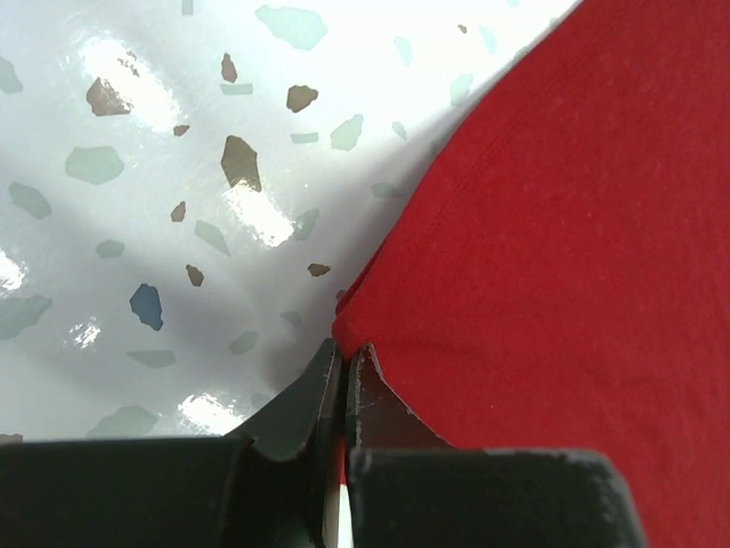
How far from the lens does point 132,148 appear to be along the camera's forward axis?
0.448 ft

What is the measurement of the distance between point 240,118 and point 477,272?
11.8 cm

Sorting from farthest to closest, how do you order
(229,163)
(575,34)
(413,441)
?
(575,34)
(229,163)
(413,441)

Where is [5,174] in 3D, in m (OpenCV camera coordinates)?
(-0.103, -0.029, 0.123)

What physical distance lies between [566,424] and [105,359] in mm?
220

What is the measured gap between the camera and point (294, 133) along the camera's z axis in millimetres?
159

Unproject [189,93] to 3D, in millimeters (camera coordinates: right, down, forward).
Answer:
(-58, -59, 141)

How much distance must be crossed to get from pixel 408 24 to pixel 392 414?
0.502 feet

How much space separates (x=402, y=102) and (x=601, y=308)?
0.499 ft

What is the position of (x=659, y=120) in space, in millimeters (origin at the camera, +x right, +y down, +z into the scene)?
(148, -81, 227)

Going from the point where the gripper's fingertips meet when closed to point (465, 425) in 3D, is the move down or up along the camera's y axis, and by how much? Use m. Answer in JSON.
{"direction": "down", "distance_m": 0.047}

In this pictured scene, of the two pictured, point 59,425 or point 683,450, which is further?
point 683,450

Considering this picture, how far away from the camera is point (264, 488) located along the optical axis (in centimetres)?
4.4

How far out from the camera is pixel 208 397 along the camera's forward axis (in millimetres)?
160

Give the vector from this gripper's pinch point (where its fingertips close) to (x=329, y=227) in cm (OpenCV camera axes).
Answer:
(-0.8, -4.4, 2.3)

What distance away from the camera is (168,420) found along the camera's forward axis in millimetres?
155

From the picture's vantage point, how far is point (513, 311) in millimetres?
213

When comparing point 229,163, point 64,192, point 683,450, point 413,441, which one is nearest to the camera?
point 413,441

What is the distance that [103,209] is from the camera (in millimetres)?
135

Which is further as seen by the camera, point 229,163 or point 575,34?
point 575,34

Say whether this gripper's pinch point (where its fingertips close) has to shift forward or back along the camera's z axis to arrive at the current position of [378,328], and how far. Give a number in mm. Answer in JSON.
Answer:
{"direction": "forward", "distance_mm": 42}

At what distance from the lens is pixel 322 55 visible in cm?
15.9

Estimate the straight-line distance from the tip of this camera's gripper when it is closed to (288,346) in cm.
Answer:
3.4

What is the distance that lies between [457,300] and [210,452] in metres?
0.17

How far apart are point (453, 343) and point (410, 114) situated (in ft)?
0.33

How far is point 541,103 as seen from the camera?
0.650 ft

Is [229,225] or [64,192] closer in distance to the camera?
[64,192]
